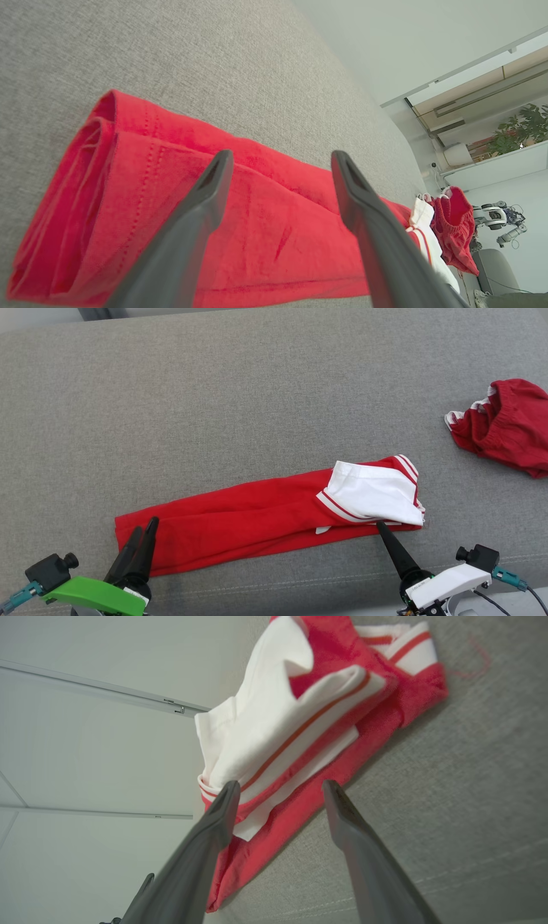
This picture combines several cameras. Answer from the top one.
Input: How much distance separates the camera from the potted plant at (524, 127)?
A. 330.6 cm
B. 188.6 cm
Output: A
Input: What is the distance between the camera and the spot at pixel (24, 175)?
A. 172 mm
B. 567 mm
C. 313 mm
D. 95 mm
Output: D
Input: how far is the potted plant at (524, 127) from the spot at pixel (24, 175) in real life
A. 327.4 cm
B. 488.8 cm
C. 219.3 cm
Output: B
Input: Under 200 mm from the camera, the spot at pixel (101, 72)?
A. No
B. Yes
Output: B
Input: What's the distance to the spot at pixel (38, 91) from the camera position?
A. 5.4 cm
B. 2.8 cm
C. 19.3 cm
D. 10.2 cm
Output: D
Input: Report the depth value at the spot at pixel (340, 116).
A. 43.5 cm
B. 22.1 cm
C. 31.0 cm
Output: C
